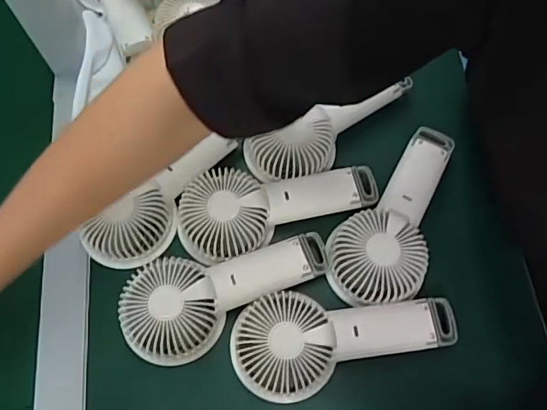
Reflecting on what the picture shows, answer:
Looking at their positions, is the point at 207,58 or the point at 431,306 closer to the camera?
the point at 207,58

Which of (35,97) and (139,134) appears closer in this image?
(139,134)

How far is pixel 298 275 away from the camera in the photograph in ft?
1.345

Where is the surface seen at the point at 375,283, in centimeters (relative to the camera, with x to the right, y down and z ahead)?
(8.6, 6.6, 40.1)

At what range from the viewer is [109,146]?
319mm

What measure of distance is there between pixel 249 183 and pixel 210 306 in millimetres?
114

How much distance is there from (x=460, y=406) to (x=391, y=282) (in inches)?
4.57

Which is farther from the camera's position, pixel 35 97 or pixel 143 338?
pixel 35 97

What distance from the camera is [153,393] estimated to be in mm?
407

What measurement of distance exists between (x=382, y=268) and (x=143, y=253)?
0.211m

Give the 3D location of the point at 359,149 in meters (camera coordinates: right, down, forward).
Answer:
(0.090, -0.058, 0.494)

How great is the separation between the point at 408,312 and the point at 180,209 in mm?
215

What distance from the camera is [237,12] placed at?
296 millimetres

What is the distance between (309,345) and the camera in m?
0.377

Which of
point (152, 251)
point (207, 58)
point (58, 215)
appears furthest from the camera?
point (152, 251)

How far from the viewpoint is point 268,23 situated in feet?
0.913

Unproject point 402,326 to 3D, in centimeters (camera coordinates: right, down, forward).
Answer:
(10.6, 10.0, 39.1)

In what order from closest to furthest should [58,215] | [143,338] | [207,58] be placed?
[207,58] < [58,215] < [143,338]

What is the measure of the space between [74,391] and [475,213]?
393 millimetres

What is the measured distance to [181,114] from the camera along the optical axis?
0.323m

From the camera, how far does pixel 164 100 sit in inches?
12.34

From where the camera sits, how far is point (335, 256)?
41.7 centimetres

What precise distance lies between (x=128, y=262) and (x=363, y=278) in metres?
0.211
